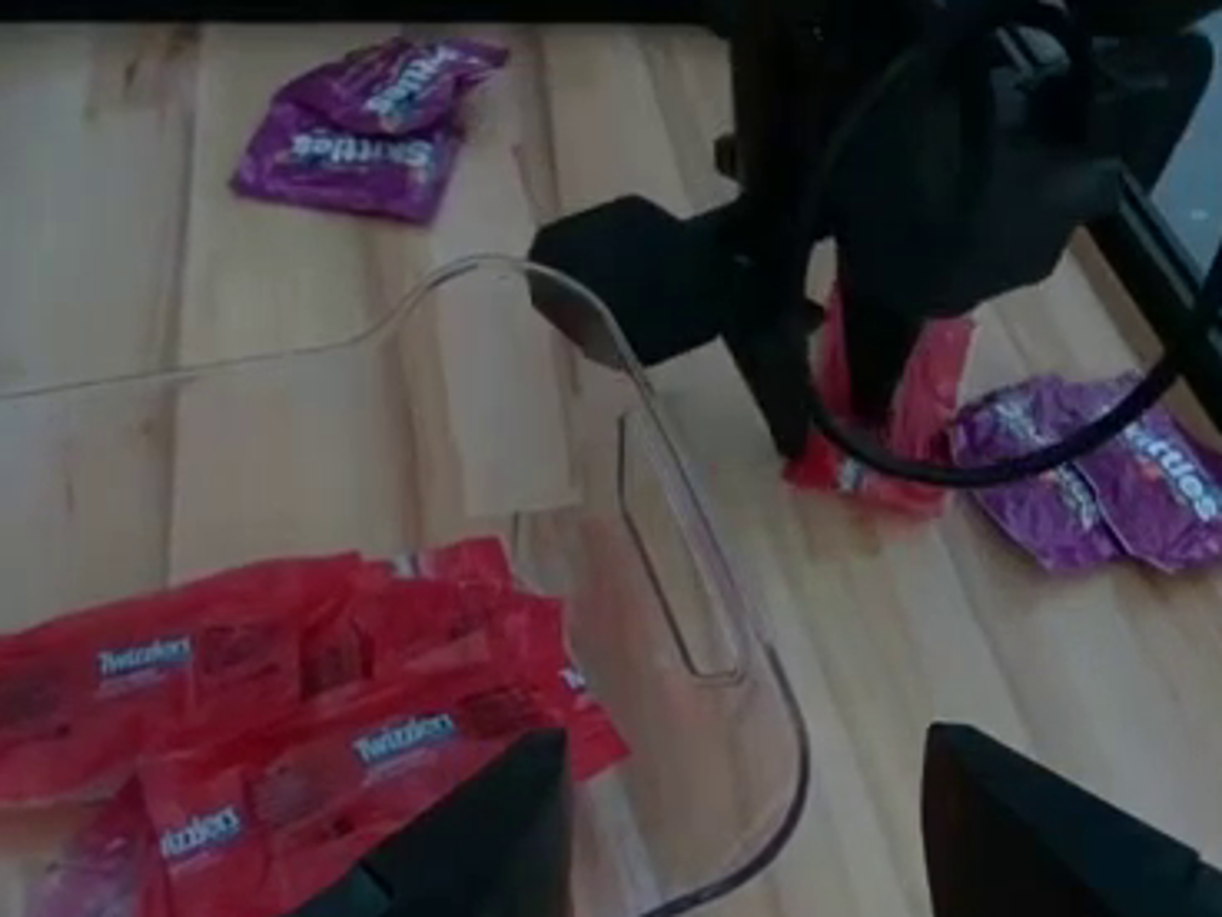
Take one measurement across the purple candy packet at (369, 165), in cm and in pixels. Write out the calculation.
Real size ≈ 8.4 cm
Opposite edges: (249, 146), (449, 178)
Size in pixels = √((449 − 249)² + (178 − 146)²) = 203 px
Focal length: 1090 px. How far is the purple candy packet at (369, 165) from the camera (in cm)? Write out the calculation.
Distance = focal length × real size / size in pixels = 1090 × 8.4 / 203 = 45.1 cm
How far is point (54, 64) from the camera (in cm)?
47.6
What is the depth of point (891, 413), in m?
0.374
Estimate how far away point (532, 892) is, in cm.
8.4
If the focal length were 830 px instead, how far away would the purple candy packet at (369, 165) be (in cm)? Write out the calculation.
Distance = focal length × real size / size in pixels = 830 × 8.4 / 203 = 34.3 cm
